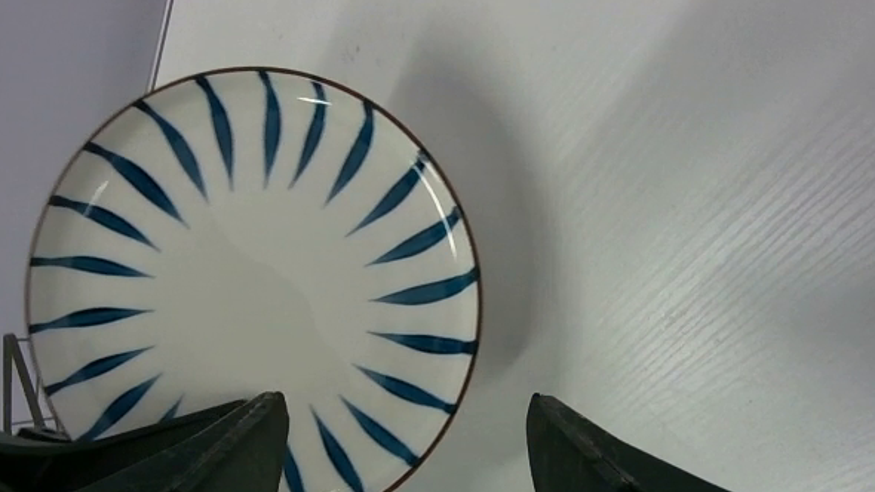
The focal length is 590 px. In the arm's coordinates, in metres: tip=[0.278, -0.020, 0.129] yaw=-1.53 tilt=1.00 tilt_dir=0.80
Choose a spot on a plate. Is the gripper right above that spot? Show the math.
Plate: at (252, 234)
Going straight down, the gripper lands at: (640, 327)
Offset right in the picture ≈ -0.140 m
Offset up in the picture ≈ 0.037 m
Picture right, in the arm's axes = (cos(yaw), sin(yaw)) = (cos(-1.53), sin(-1.53)) = (0.041, -0.999)
Picture up, in the arm's axes = (-sin(yaw), cos(yaw)) = (0.999, 0.041)
Move = offset right × picture right + offset up × picture up = -0.140 × (0.041, -0.999) + 0.037 × (0.999, 0.041) = (0.031, 0.141) m
New position = tip + move = (0.278, -0.020) + (0.031, 0.141) = (0.309, 0.121) m
Length of the move = √(0.031² + 0.141²) = 0.144 m
Lined up (within 0.02 m)? 0.144 ≥ 0.02, so no
